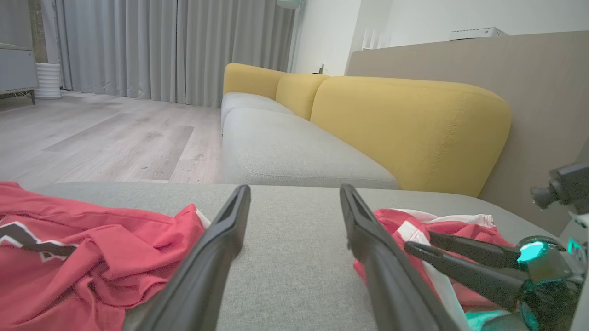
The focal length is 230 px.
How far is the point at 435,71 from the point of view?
106.1cm

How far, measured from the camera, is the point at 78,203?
214 mm

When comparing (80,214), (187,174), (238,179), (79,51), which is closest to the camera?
(80,214)

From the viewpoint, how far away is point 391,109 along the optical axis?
2.941ft

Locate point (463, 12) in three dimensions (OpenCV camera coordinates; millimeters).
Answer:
(949, -919, 1206)

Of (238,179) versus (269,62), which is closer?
(238,179)

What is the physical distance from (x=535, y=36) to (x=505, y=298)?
1.023 meters

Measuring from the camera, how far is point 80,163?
44.80 inches

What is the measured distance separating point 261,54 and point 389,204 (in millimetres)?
3525

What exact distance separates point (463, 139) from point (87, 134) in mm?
2163

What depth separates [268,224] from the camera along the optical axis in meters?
0.317

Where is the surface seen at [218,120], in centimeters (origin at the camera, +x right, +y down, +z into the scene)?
(-87.0, -62.9, 256.3)

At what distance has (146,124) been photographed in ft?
6.549

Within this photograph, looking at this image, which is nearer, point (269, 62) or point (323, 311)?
point (323, 311)

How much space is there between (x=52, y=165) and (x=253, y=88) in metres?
2.023

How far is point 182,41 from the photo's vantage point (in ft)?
9.807

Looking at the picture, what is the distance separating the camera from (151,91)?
10.237 ft
